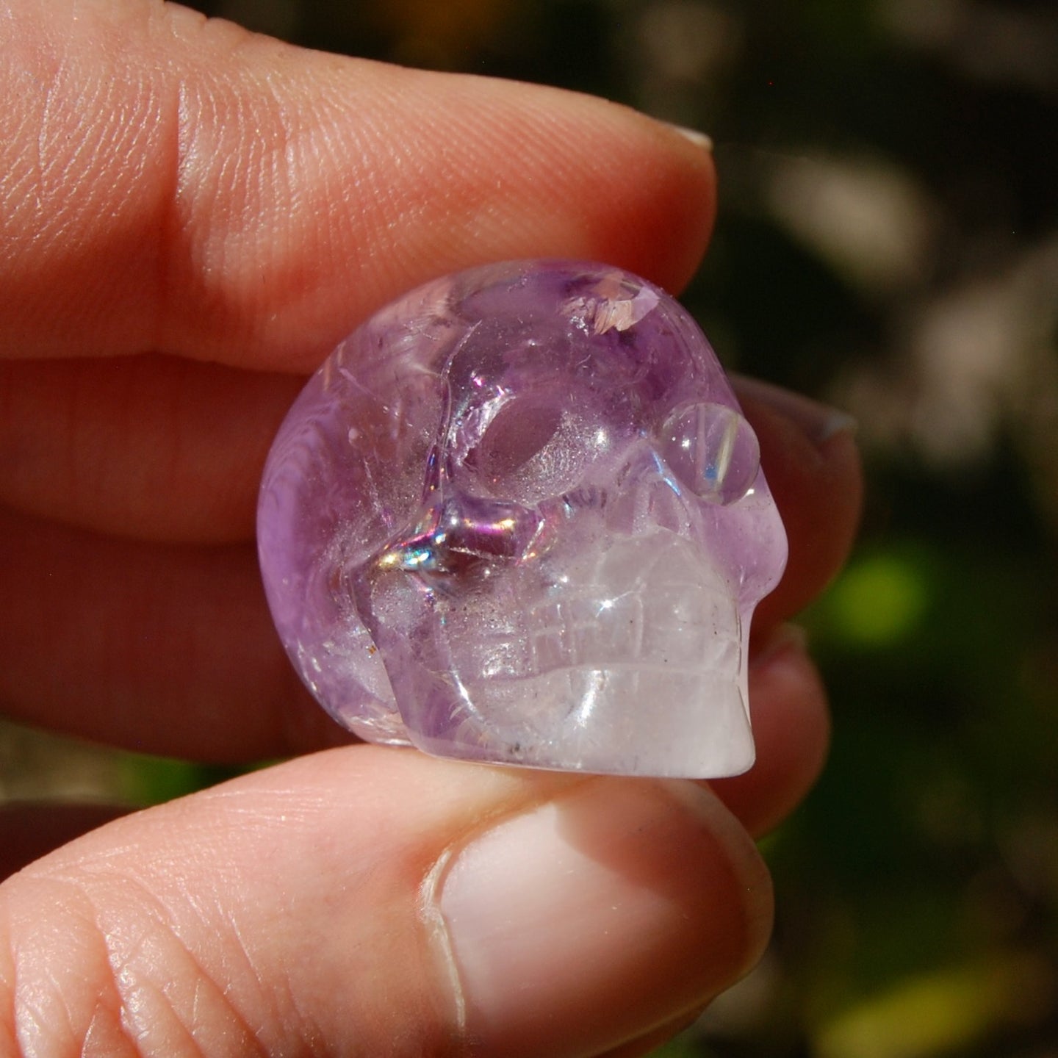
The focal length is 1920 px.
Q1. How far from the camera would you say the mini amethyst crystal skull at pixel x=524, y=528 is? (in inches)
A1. 4.0

